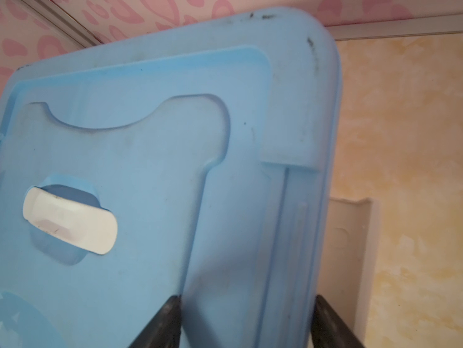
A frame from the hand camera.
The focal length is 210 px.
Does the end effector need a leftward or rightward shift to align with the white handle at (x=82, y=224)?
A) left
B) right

A) left

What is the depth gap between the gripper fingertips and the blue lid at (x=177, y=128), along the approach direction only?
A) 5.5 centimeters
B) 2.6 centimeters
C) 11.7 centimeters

A) 5.5 centimeters

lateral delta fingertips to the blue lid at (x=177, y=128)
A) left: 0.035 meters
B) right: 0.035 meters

A) left: 0.035 meters

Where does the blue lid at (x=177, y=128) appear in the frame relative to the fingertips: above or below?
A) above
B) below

A) above

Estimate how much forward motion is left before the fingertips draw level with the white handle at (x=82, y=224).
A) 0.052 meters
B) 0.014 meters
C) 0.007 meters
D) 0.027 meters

A) 0.052 meters

